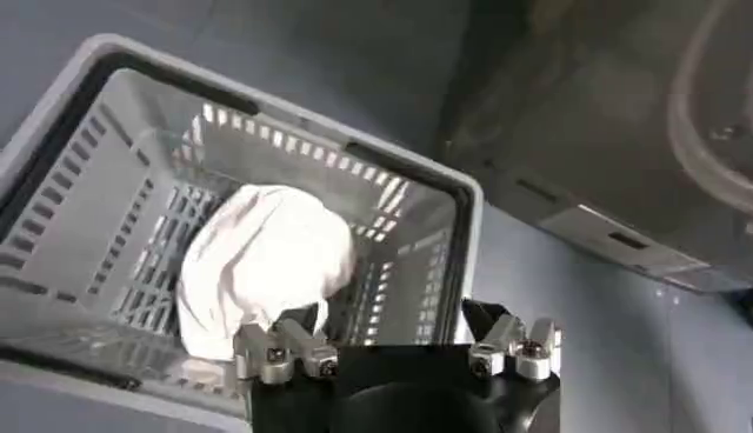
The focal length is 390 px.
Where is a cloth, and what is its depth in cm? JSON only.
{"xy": [265, 259], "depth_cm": 53.2}
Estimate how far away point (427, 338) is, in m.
0.448
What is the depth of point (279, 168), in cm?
53.4
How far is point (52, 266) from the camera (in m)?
0.413
